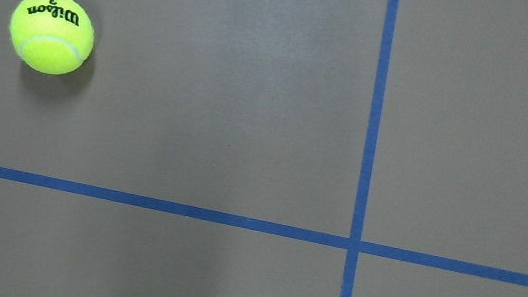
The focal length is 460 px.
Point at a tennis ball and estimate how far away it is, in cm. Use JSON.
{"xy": [50, 27], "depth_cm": 37.6}
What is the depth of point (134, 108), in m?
0.43
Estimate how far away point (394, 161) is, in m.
0.41
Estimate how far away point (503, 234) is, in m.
0.40
